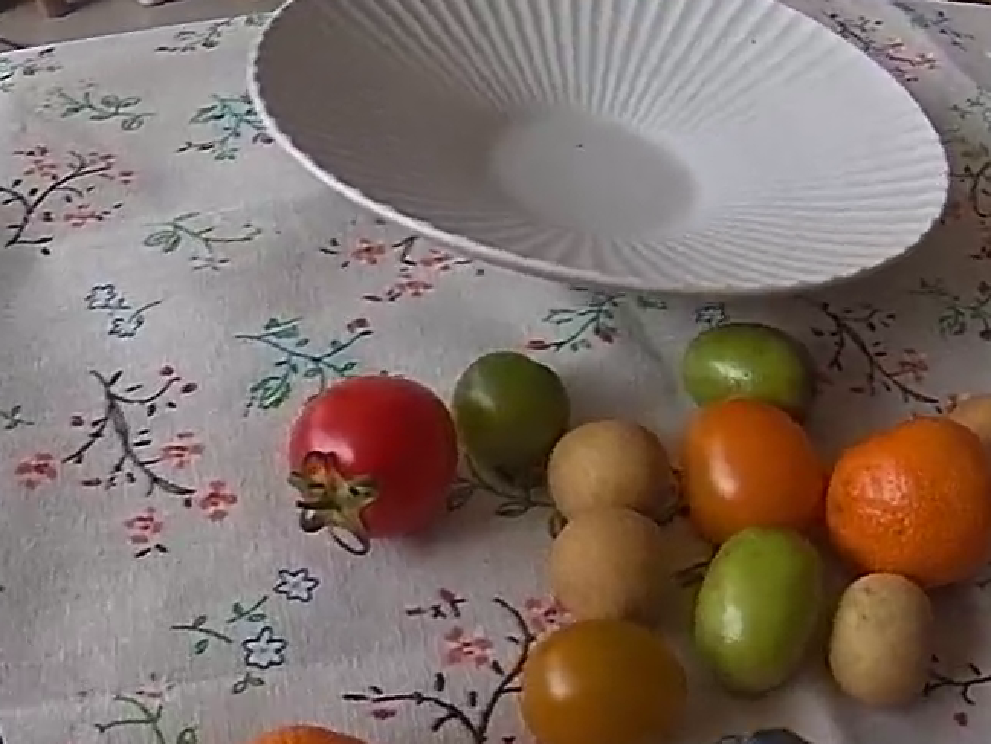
**Question:** Approaching the mandarin at (918, 495) to sweep it over to the red tomato at (374, 440): come at it from the left or right, in camera terms?
**Answer:** Right.

**Question:** Which way would a fan aimed from the mandarin at (918, 495) at the orange oval tomato at (756, 468) push the air, left or right as seen by the camera?
**Answer:** Left.

**Question:** If this photo were mirrored by mistake, on which side of the orange oval tomato at (756, 468) would the red tomato at (374, 440) appear, left or right?
**Answer:** Right.

